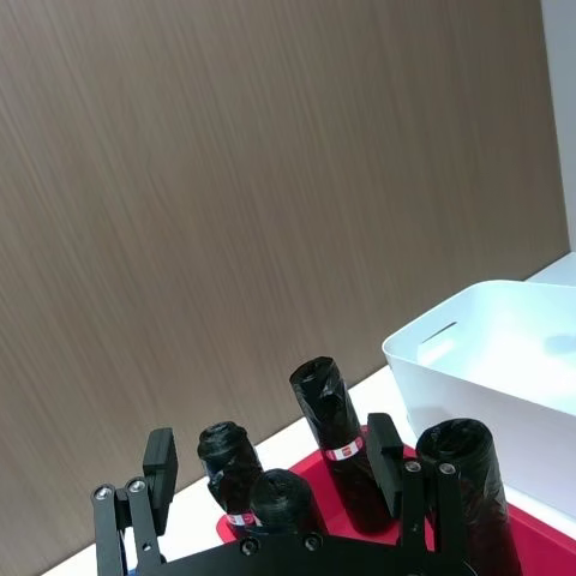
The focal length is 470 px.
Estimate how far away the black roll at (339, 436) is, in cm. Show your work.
Real size ≈ 16.2 cm
Opposite edges: (308, 361), (379, 531)
Apparent size = √((379 - 308)² + (531 - 361)²) = 184 px
Distance from the camera = focal length · real size / apparent size = 470 · 16.2 / 184 = 41.4 cm
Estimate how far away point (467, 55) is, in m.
0.68
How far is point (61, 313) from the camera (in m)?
0.49
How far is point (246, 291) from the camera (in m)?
0.58
